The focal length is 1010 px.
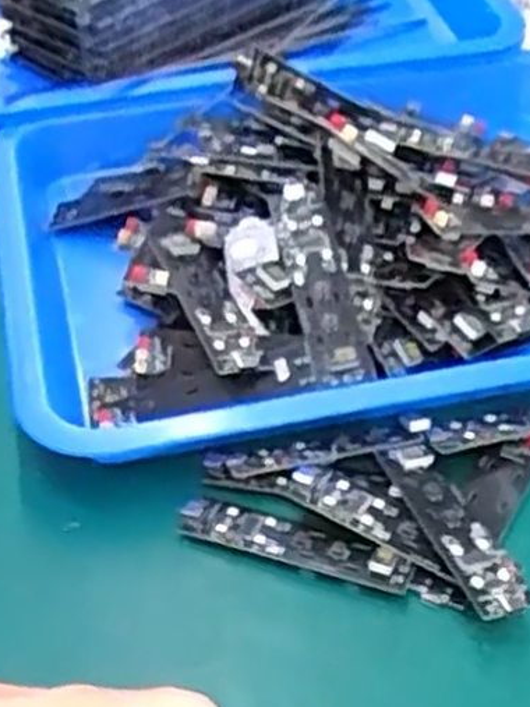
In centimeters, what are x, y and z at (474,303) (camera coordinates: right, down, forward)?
(9.1, -2.0, 44.7)

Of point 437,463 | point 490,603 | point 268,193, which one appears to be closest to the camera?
point 490,603

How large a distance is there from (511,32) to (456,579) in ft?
1.216

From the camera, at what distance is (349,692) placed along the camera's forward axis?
1.123 feet

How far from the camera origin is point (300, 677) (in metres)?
0.347

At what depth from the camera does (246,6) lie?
2.253 feet

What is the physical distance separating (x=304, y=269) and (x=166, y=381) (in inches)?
2.90

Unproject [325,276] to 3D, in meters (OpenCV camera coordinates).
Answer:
(0.025, -0.030, 0.430)

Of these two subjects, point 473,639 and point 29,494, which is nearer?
point 473,639

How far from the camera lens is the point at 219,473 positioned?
0.411 metres

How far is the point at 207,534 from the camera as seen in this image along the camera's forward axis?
0.388 m

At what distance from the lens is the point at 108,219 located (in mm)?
537

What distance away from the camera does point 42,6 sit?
61.9cm

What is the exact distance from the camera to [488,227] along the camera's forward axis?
0.476 metres

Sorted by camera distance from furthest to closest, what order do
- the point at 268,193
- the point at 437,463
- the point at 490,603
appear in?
the point at 268,193 → the point at 437,463 → the point at 490,603

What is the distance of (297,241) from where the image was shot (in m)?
0.439

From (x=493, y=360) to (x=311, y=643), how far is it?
5.52 inches

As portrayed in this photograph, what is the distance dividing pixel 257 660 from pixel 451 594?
75 millimetres

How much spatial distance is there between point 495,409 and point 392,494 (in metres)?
0.069

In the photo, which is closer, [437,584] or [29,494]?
[437,584]

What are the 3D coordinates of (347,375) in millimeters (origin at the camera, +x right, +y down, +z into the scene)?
(34, 10, 410)

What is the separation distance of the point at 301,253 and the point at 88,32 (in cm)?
24.0
